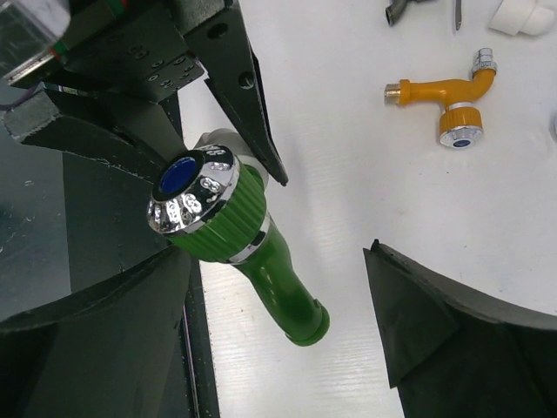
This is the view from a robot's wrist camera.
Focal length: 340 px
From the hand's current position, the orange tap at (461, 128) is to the right.
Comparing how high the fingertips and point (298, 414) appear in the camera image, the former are higher.
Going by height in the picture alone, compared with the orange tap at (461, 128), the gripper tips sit lower.
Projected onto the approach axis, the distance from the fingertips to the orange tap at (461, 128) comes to 183 mm.
